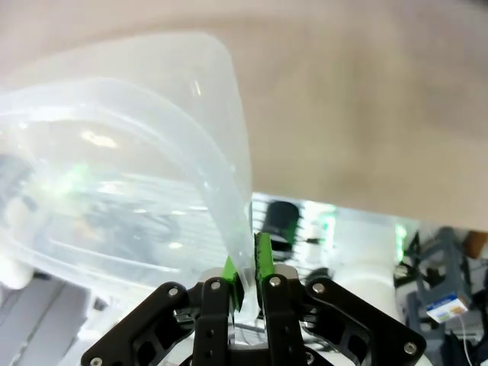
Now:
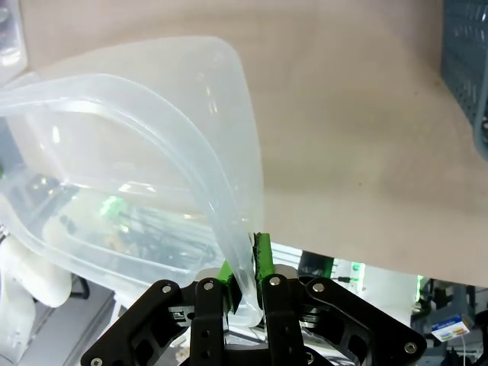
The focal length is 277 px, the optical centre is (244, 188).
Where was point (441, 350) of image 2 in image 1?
[440, 333]
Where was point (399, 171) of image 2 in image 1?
[337, 76]
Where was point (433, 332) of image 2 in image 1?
[429, 313]
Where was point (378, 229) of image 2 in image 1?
[329, 156]
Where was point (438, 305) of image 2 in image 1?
[432, 284]
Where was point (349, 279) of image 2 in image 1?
[319, 240]
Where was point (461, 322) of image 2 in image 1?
[457, 300]
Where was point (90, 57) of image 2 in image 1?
[38, 20]
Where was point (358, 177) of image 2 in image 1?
[292, 88]
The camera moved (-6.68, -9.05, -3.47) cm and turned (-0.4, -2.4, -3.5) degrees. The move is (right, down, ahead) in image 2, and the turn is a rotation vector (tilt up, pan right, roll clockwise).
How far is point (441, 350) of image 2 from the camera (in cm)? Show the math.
In image 1: (440, 333)
Lens distortion: too large to triangulate
Depth by eye: about 148.7 cm
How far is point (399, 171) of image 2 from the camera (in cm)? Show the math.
In image 1: (337, 76)
Lens distortion: too large to triangulate
Depth by eye: about 28.4 cm
